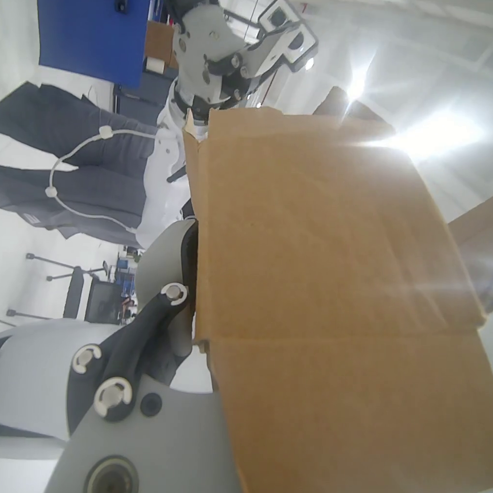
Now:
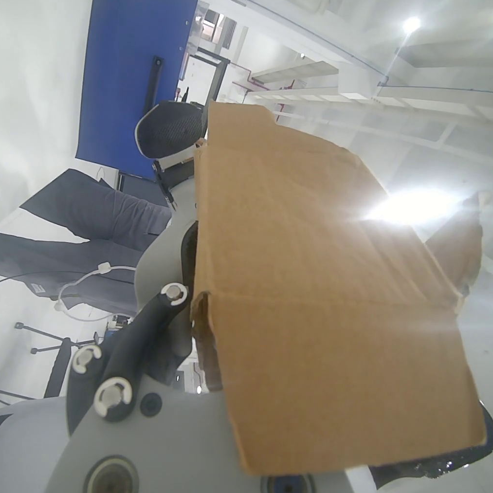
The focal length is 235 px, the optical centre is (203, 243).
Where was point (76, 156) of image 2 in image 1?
[40, 63]
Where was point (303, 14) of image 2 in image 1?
out of view
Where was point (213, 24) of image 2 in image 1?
out of view
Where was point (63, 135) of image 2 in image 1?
[16, 31]
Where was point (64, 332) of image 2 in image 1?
[75, 261]
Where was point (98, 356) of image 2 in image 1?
on the gripper
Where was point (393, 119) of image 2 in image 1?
[432, 31]
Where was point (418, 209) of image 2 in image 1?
[443, 140]
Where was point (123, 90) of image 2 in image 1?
out of view
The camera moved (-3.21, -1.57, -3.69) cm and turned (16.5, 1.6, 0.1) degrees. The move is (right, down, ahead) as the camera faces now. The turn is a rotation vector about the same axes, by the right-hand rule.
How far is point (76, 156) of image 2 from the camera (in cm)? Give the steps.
Same point in image 1: (40, 63)
Lens distortion: too large to triangulate
Depth by eye ≈ 52.2 cm
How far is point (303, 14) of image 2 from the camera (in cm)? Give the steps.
Same point in image 1: out of view, so can't triangulate
Depth by eye ≈ 431.0 cm
